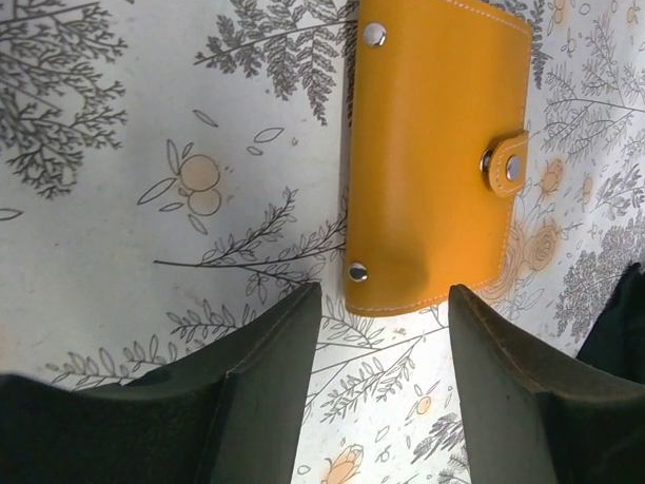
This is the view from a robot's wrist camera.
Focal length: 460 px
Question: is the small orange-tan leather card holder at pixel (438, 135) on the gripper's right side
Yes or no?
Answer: yes

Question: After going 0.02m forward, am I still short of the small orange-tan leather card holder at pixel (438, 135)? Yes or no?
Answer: yes

